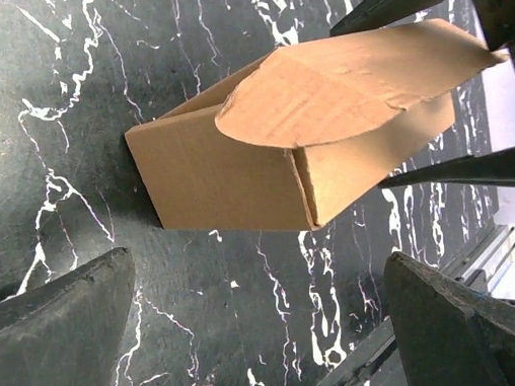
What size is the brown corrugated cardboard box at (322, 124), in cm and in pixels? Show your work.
Real size ~ 19.4 cm
Edges: (158, 214), (477, 40)
Size in the image = sqrt((477 - 158)**2 + (214 - 40)**2) = 363 px
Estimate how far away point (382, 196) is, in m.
0.401
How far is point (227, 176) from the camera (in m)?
0.175
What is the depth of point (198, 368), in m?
0.231
